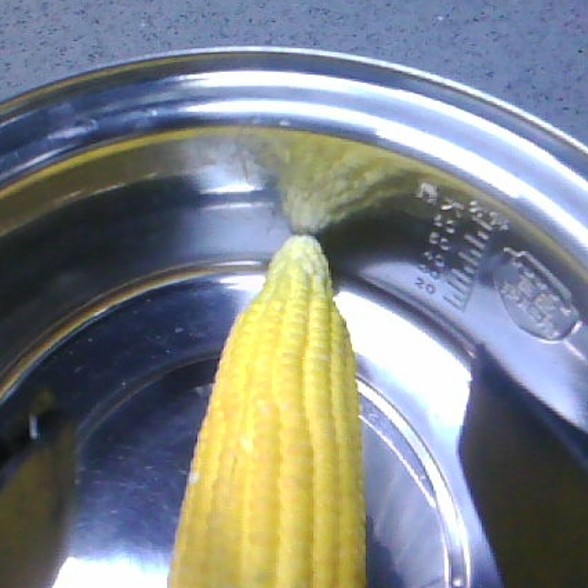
* **the corn at x=273, y=501 distance from fingertips:** 2.4 centimetres
